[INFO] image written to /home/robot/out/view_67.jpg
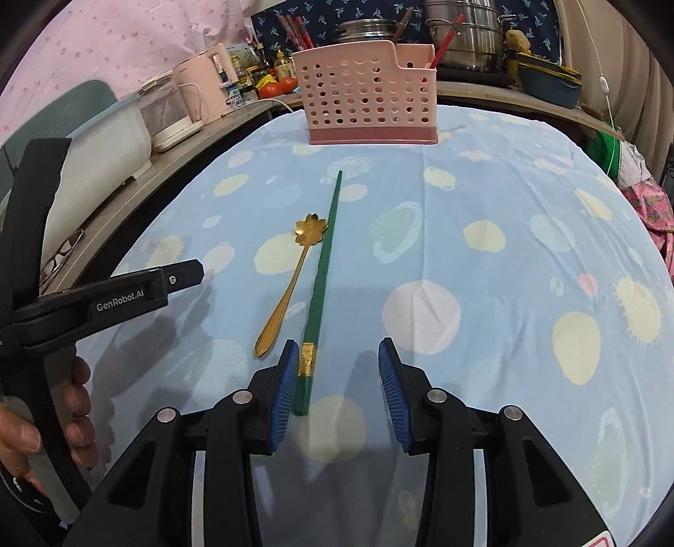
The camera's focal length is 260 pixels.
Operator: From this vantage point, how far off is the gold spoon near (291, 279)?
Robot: 0.180 m
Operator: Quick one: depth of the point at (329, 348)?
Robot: 0.141 m
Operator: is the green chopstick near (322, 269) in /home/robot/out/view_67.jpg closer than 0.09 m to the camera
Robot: no
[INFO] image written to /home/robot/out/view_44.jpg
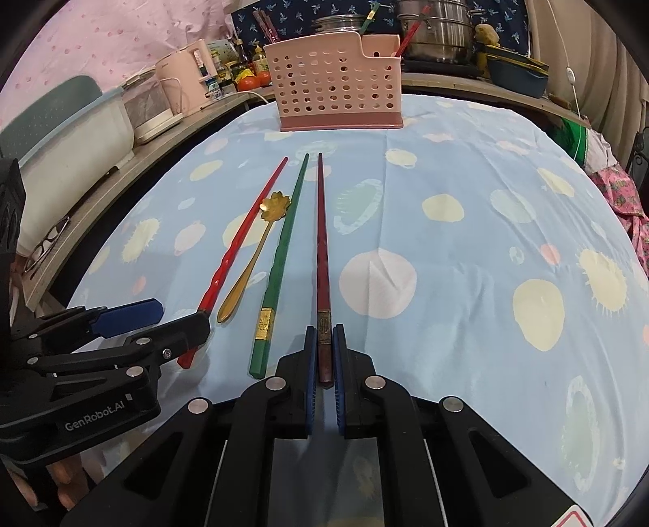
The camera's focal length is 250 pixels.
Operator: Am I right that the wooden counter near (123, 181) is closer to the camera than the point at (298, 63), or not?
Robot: no
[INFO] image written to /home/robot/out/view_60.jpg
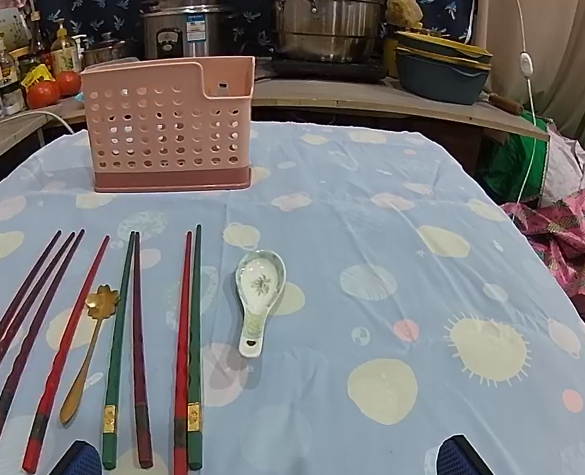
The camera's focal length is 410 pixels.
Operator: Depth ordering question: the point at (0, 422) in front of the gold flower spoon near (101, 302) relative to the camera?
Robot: yes
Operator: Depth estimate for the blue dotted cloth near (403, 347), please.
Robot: 0.268 m
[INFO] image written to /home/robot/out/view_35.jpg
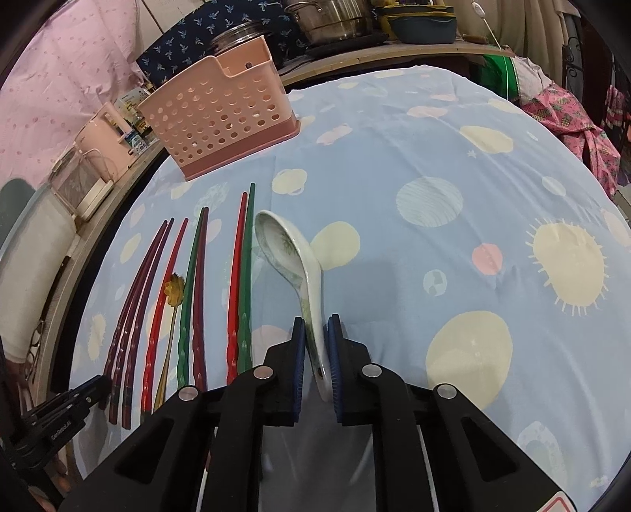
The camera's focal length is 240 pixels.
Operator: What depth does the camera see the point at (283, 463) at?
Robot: 0.089 m
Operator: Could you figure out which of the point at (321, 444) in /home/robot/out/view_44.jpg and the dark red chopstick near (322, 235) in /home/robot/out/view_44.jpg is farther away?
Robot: the dark red chopstick near (322, 235) in /home/robot/out/view_44.jpg
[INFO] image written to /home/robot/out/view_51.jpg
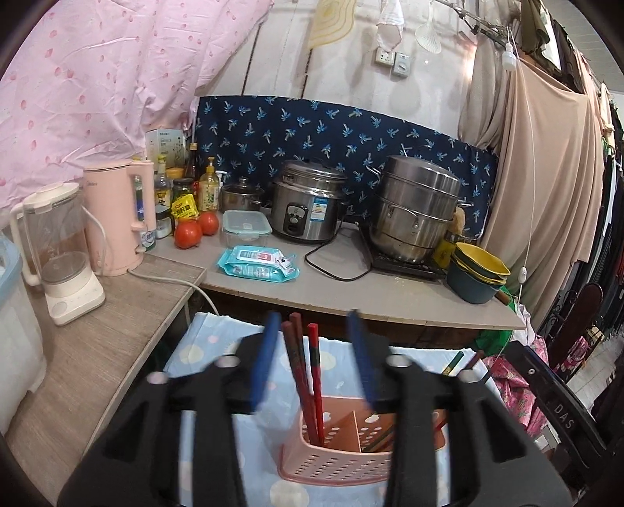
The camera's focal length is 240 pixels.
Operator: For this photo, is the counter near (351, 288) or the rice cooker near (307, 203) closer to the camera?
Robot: the counter
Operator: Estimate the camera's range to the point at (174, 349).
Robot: 0.384 m
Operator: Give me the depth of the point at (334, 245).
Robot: 0.868 m
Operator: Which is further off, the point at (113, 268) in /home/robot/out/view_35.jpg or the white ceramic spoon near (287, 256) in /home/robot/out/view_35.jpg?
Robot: the point at (113, 268) in /home/robot/out/view_35.jpg
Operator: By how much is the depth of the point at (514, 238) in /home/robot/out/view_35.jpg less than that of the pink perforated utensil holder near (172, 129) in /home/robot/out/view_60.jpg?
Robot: 0.313 m
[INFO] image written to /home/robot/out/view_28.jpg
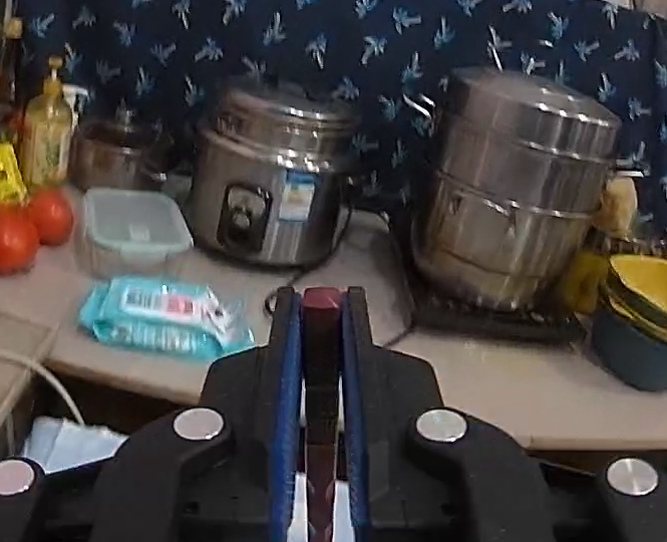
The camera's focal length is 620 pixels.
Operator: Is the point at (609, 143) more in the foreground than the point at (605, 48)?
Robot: yes
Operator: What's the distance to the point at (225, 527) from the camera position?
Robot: 0.070 m
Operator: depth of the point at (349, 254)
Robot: 1.083 m
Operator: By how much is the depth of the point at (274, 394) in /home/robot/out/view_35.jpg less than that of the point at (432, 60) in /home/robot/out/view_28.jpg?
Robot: 1.006 m
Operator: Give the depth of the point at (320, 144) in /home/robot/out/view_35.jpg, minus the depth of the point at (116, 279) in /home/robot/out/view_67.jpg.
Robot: 0.146 m
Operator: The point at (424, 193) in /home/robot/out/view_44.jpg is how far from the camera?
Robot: 0.189 m
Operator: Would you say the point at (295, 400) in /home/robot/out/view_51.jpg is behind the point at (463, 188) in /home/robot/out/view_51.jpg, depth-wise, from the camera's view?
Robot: no
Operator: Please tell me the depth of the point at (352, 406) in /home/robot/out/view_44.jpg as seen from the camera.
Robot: 0.066 m
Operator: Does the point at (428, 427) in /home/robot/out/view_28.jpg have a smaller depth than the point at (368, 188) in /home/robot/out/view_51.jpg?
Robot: yes
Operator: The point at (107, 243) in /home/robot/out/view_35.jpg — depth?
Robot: 0.365 m
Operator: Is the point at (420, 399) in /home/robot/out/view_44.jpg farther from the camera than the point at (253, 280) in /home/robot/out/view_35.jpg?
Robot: no
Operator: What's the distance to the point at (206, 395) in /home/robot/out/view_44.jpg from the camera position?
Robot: 0.115 m
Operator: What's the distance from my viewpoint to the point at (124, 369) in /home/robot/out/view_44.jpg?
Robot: 0.063 m
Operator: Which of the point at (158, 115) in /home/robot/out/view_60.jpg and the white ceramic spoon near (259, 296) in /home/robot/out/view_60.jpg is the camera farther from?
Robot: the point at (158, 115) in /home/robot/out/view_60.jpg
